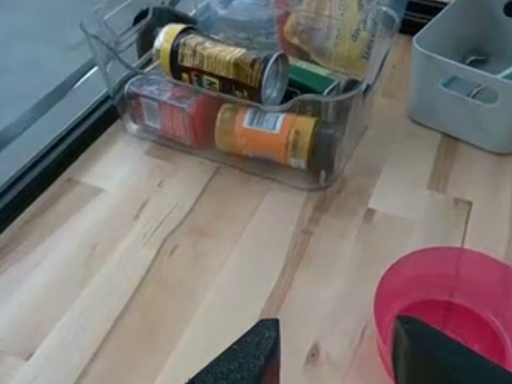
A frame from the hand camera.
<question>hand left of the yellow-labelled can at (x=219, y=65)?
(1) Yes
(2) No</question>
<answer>(2) No</answer>
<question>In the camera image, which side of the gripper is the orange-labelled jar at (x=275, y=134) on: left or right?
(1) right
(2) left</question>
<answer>(2) left</answer>
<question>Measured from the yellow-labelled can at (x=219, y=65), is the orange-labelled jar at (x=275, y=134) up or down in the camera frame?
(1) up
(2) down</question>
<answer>(2) down</answer>
